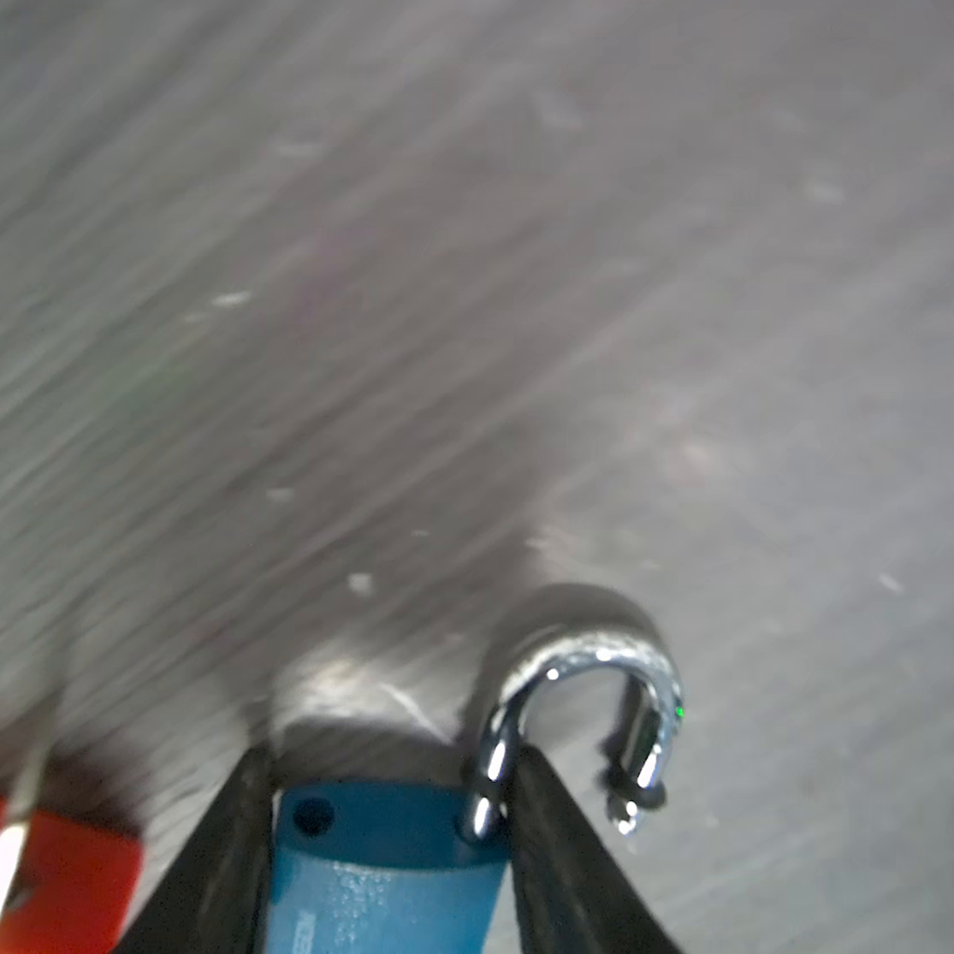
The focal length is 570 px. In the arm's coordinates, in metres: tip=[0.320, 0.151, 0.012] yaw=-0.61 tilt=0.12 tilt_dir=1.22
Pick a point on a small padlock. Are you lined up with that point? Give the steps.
Small padlock: at (383, 869)
Where the gripper would land: (388, 774)
Offset right in the picture ≈ 0.000 m
Offset up in the picture ≈ 0.000 m
Picture right, in the arm's axes = (cos(yaw), sin(yaw)) = (cos(-0.61), sin(-0.61)) = (0.820, -0.573)
Picture up, in the arm's axes = (-sin(yaw), cos(yaw)) = (0.573, 0.820)
Move = offset right × picture right + offset up × picture up = 0.000 × (0.820, -0.573) + 0.000 × (0.573, 0.820) = (0.000, 0.000) m
New position = tip + move = (0.320, 0.151) + (0.000, 0.000) = (0.320, 0.151) m
Length of the move = √(0.000² + 0.000²) = 0.000 m
Lined up (within 0.02 m)? 0.000 < 0.02, so yes
